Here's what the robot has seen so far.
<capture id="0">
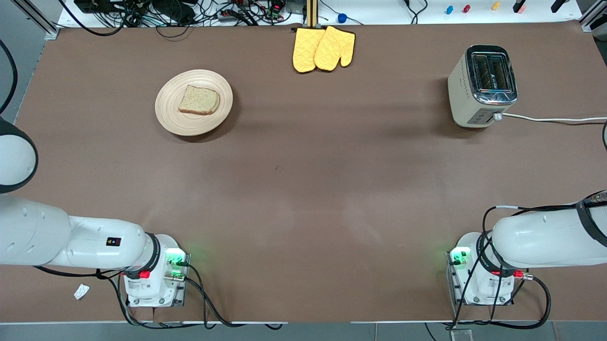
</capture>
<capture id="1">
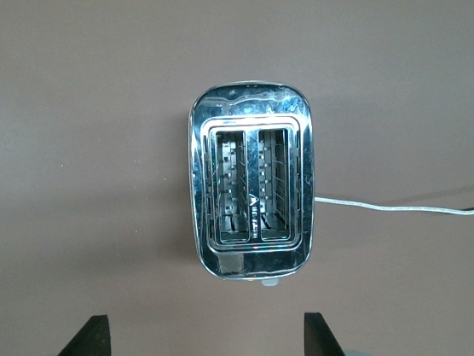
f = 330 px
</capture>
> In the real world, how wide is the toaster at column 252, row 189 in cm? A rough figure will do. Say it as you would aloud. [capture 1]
Fifteen centimetres.
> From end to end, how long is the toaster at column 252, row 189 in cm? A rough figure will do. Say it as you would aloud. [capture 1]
Twenty-four centimetres.
